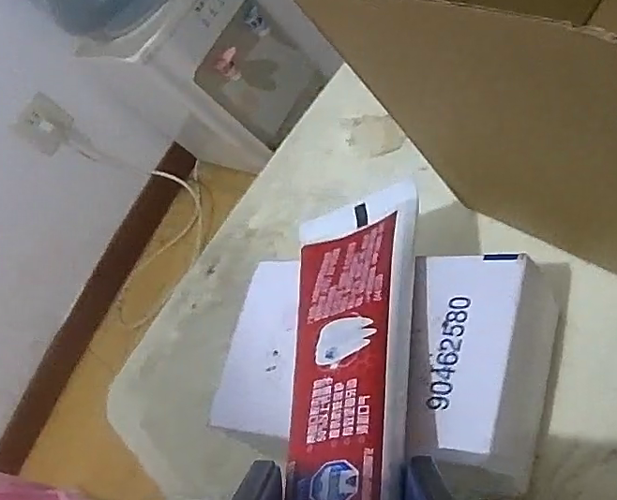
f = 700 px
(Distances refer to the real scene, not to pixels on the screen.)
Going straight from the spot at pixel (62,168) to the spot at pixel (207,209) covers 0.28 m.
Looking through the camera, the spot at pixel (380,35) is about 0.17 m away.
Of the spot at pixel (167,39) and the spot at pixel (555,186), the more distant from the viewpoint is the spot at pixel (167,39).
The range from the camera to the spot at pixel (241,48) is 1.06 m.
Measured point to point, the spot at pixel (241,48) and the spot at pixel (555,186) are 0.94 m apart.
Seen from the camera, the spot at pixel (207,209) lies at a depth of 1.28 m.
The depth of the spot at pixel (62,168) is 1.17 m.
